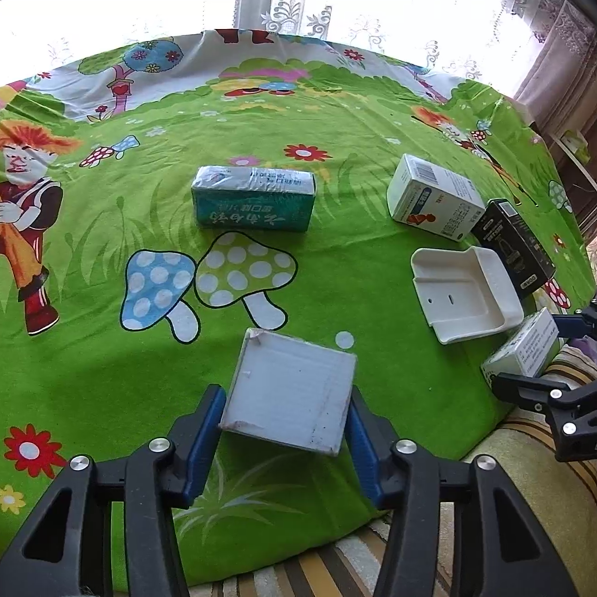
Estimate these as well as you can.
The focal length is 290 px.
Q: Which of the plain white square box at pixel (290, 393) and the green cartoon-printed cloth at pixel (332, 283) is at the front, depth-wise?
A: plain white square box
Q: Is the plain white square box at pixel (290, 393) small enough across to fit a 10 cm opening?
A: Yes
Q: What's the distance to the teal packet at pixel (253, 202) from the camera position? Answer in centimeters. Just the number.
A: 14.9
